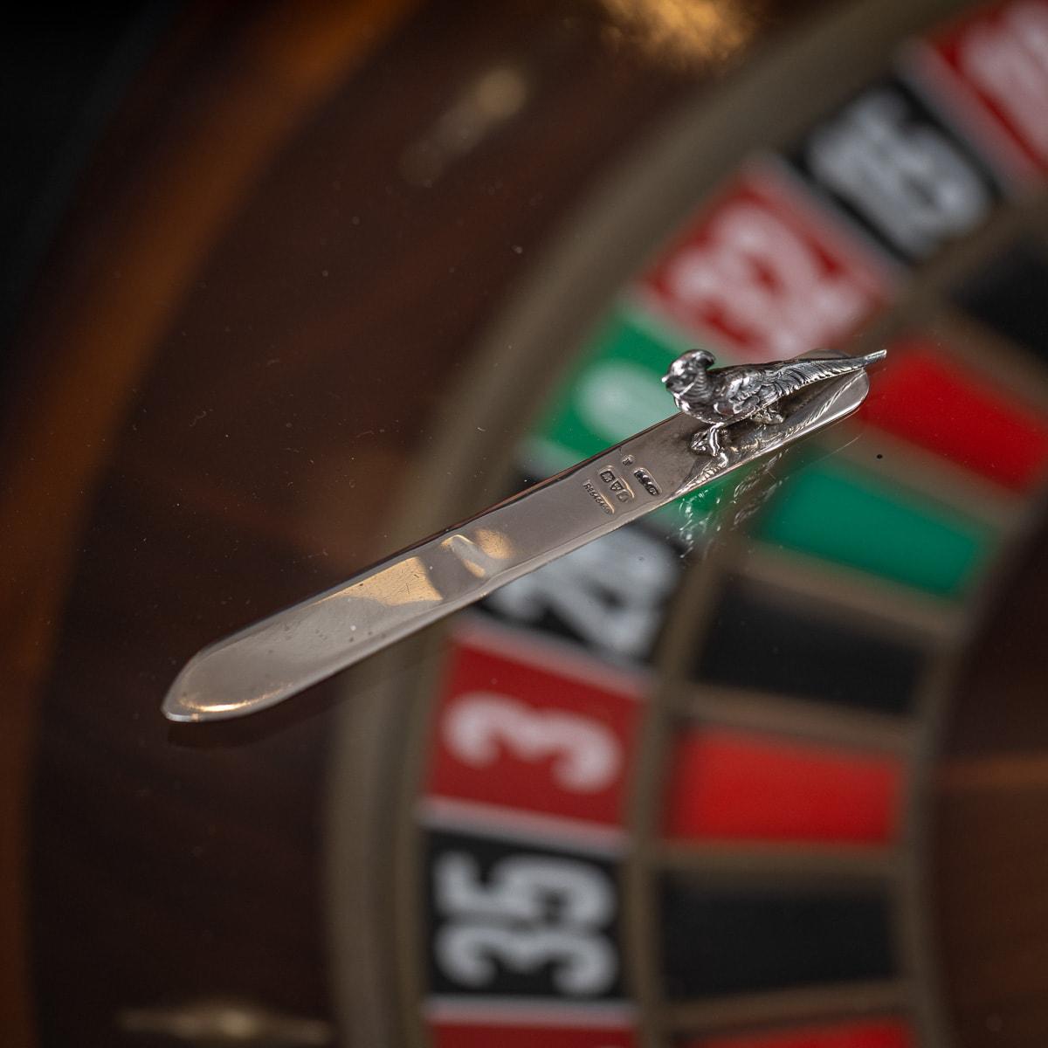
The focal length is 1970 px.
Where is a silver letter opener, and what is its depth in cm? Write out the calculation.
Pixel: (525, 528)
Edges: (163, 712), (881, 350)
Span in the image = sqrt((881 - 163)^2 + (712 - 350)^2) = 804 px
Real span: about 13.0 cm
Distance from the camera = focal length * real span / span in the image = 1970 * 13.0 / 804 = 31.9 cm
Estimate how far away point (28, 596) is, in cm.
34.6
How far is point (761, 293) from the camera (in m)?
0.460
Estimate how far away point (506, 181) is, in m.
0.413
